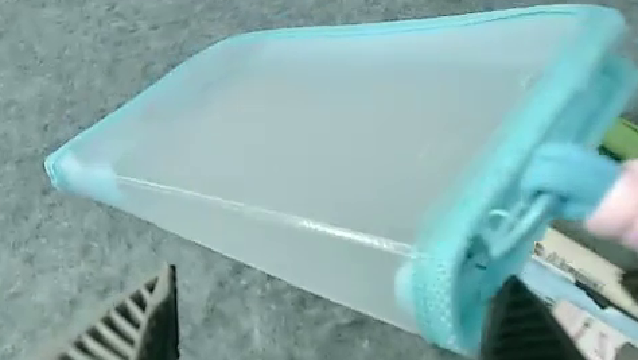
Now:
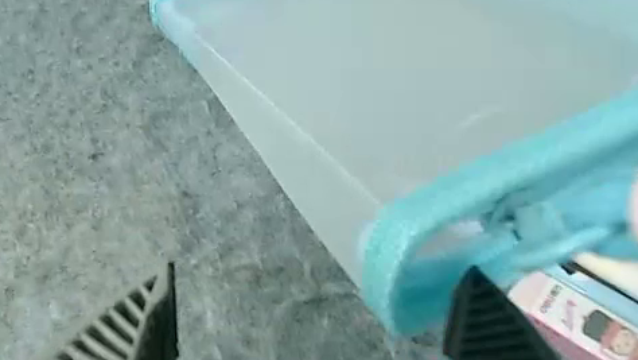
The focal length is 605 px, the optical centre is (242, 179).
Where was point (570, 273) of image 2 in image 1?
[602, 307]
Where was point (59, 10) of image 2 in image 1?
[130, 56]
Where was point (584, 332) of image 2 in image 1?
out of view
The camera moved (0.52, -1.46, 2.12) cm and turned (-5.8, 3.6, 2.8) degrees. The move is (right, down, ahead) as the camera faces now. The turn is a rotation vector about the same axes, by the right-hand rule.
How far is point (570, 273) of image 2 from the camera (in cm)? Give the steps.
Same point in image 1: (602, 307)
Lens distortion: small
Corrected for the turn = (602, 307) rotated by (5.8, -3.6, -2.8) degrees = (552, 225)
Disparity in y = 225 - 273 = -48 px
Pixels from centre = 225 - 179 = 46 px
Depth = (focal length × move down - pixels from centre × move ahead) / disparity = (605 × (-1.46) - 46 × 2.12) / (-48) = (-883.3 - 97.52) / (-48) = -980.82 / (-48) = 20.4 cm
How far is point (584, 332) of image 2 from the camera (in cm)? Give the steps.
Same point in image 1: out of view, so can't triangulate
Depth by eye ≈ 19.6 cm
